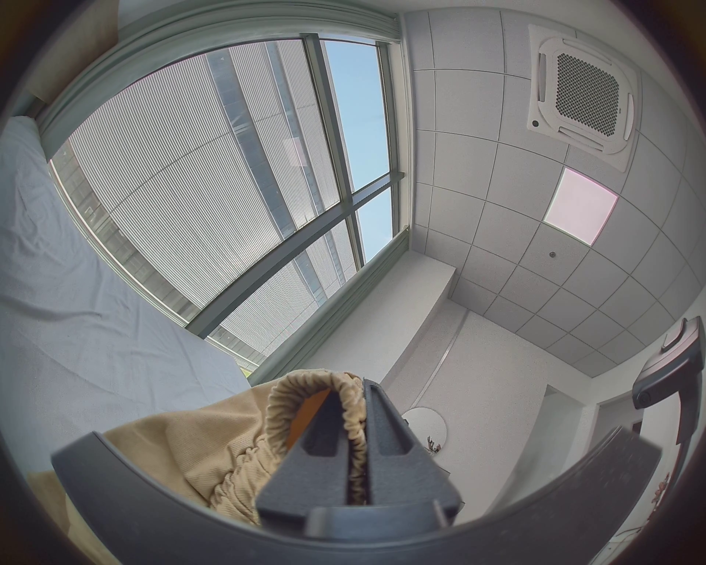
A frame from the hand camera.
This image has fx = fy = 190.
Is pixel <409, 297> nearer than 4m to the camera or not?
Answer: yes
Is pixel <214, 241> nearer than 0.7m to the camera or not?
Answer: no
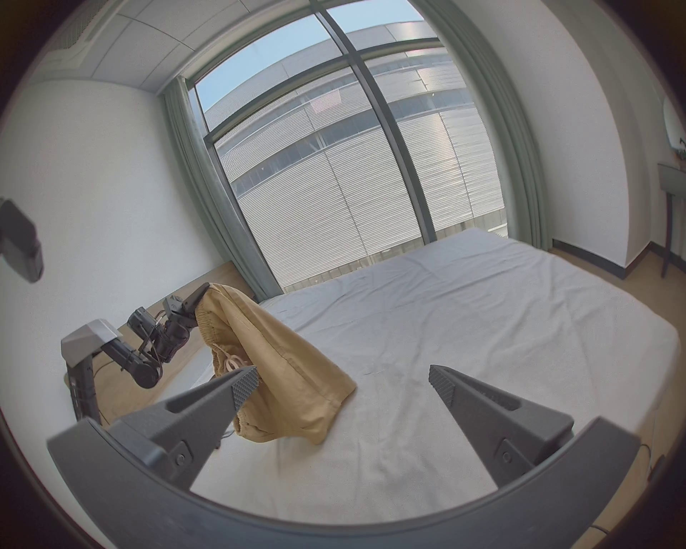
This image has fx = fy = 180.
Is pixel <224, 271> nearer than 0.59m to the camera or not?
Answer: no
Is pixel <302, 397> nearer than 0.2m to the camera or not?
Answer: no
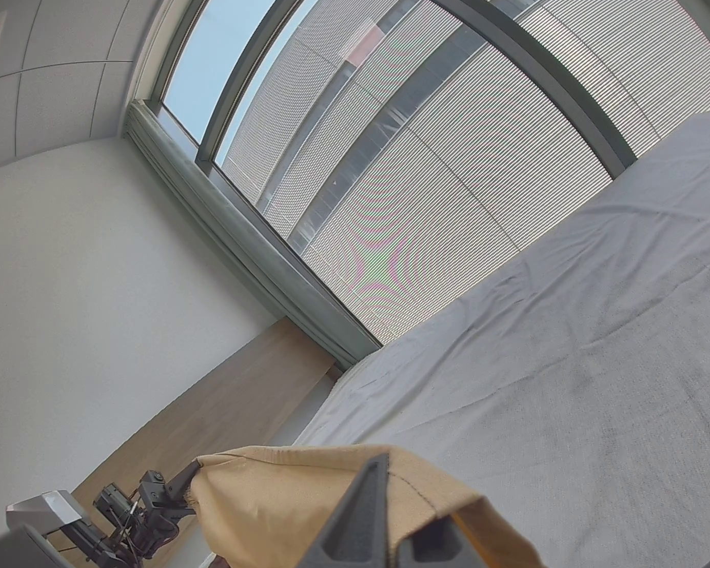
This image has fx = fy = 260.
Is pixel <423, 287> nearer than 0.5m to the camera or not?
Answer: no
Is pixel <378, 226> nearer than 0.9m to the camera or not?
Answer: no
